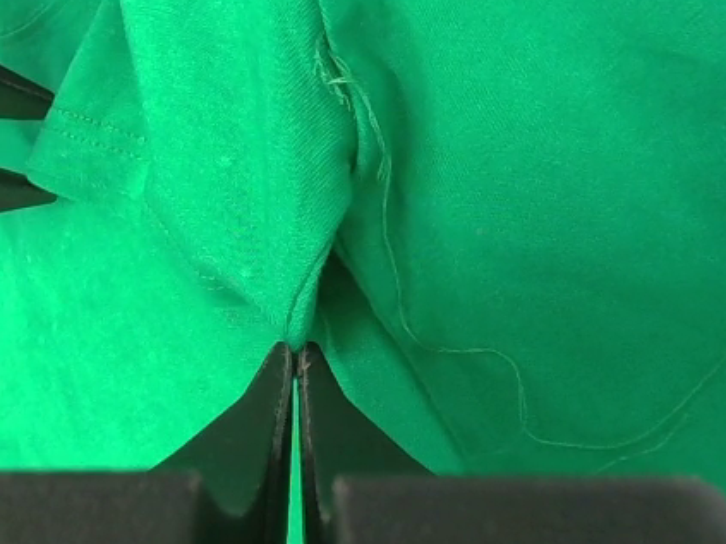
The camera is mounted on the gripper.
Measured from the camera, the point at column 625, row 103 is 0.124 m away.
The point at column 646, row 376 sits 0.129 m from the camera.
In this photo, of the point at column 651, row 72 and the point at column 189, row 33, the more distant one is the point at column 189, row 33.
The camera is separated from the point at column 57, row 306 by 0.259 m.
Seen from the camera, the point at column 483, row 239 lies at a depth of 0.145 m.
The point at column 380, row 103 is at a depth of 0.158 m.
